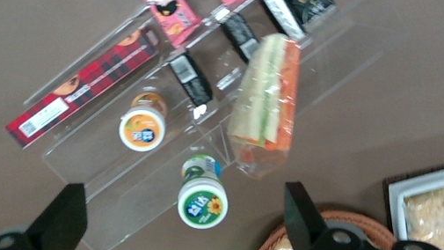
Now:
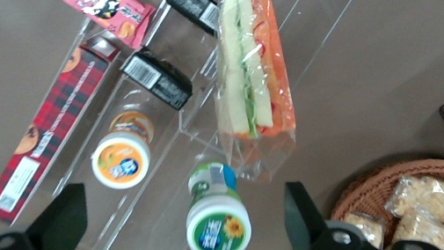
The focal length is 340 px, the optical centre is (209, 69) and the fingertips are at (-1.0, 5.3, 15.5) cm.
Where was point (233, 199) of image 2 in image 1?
[221, 186]
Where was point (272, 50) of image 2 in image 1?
[290, 91]
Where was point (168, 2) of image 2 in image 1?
[221, 25]
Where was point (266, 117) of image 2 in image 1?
[272, 135]
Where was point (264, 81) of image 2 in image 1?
[277, 110]
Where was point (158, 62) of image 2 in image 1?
[195, 65]
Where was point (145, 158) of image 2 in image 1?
[161, 134]
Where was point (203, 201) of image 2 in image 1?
[199, 179]
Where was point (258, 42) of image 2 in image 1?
[282, 82]
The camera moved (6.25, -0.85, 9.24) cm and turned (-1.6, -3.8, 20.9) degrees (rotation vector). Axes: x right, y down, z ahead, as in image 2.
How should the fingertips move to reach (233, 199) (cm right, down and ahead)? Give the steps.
In image 1: (221, 186)
Lens distortion: small
Without the rotation = (221, 186) rotated by (1.6, 3.8, -20.9) degrees = (282, 161)
Disparity in x = 282 - 233 = 49 px
Pixels from centre = 282 - 209 = 73 px
Depth = (focal length * move right - pixels from centre * move ahead) / disparity = (340 * 6.25 - 73 * 9.24) / 49 = (2125 - 674.52) / 49 = 1450.48 / 49 = 29.6 cm
Right of the camera = (x - centre x) * depth / focal length = (233 - 209) * 29.6 / 340 = 2.1 cm
Down from the camera = (y - centre y) * depth / focal length = (199 - 69) * 29.6 / 340 = 11.3 cm
Offset = (right, down, depth) - fingertips = (2.1, 11.3, 29.6) - (-1.0, 5.3, 15.5) = (3.1, 6.0, 14.1) cm
Between the fingers? no
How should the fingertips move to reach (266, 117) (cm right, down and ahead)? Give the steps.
In image 1: (272, 135)
Lens distortion: small
Without the rotation = (272, 135) rotated by (1.6, 3.8, -20.9) degrees = (313, 95)
Disparity in x = 313 - 266 = 47 px
Pixels from centre = 313 - 209 = 104 px
Depth = (focal length * move right - pixels from centre * move ahead) / disparity = (340 * 6.25 - 104 * 9.24) / 47 = (2125 - 960.96) / 47 = 1164.04 / 47 = 24.8 cm
Right of the camera = (x - centre x) * depth / focal length = (266 - 209) * 24.8 / 340 = 4.2 cm
Down from the camera = (y - centre y) * depth / focal length = (117 - 69) * 24.8 / 340 = 3.5 cm
Offset = (right, down, depth) - fingertips = (4.2, 3.5, 24.8) - (-1.0, 5.3, 15.5) = (5.2, -1.8, 9.3) cm
Between the fingers? no
